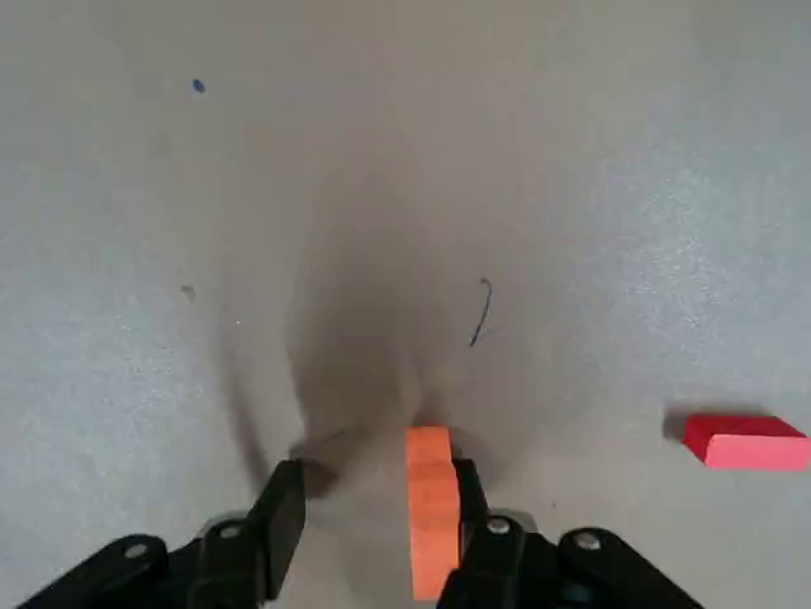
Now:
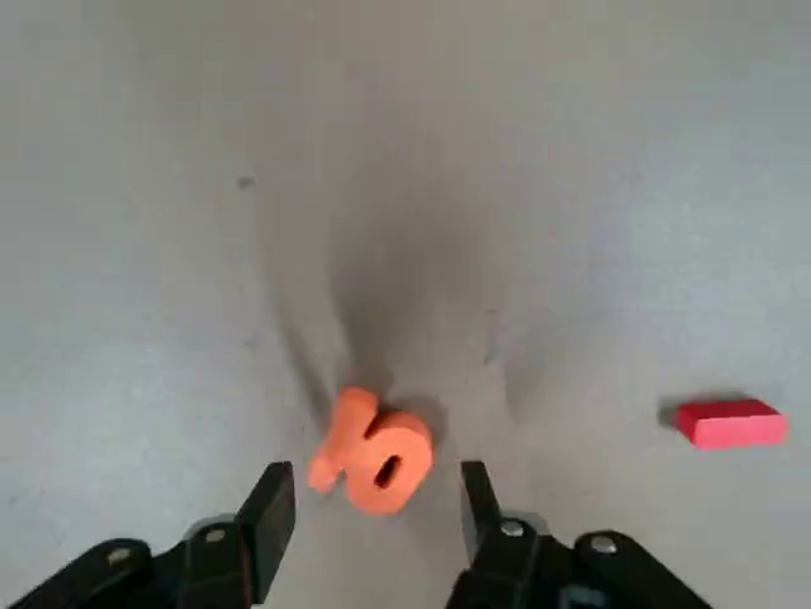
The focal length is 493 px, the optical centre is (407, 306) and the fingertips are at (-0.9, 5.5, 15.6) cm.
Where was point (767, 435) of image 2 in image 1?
[786, 458]
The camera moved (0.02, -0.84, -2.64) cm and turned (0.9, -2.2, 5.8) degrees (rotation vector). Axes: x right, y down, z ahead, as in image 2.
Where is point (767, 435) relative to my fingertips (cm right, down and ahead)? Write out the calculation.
Same point in image 1: (786, 458)
Lens distortion: small
With the camera's turn undone = (786, 458) rotated by (-0.9, 2.2, -5.8) degrees = (833, 430)
Shift in x = 833 - 767 = 66 px
Pixels from centre = 833 - 407 = 426 px
Depth = (focal length * move right - pixels from centre * move ahead) / shift = (493 * 0.02 - 426 * (-2.64)) / 66 = (9.86 - (-1124.64)) / 66 = 1134.5 / 66 = 17.2 cm
Right of the camera: about 12.8 cm
Down from the camera: about 4.5 cm
From the fingertips = (right, down, depth) - fingertips = (12.8, 4.5, 17.2) - (-0.9, 5.5, 15.6) = (13.7, -1.0, 1.6) cm
Between the fingers? no
